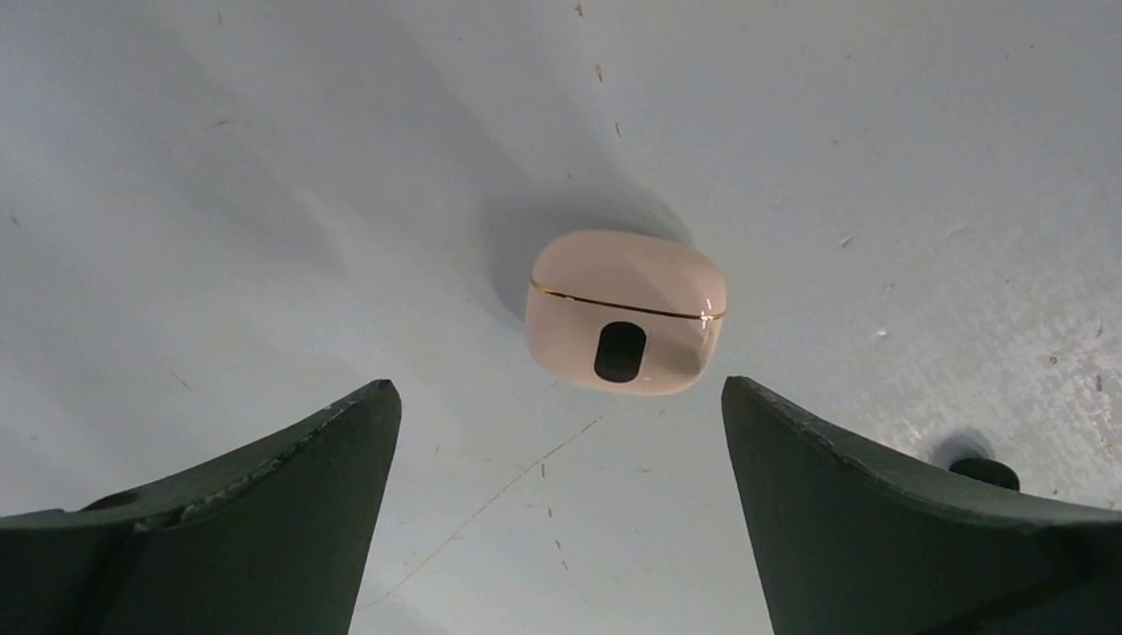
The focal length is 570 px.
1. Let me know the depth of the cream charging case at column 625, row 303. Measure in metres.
It's roughly 0.149 meters from the lens.
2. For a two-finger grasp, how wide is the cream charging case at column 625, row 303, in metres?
Maybe 0.052 meters.
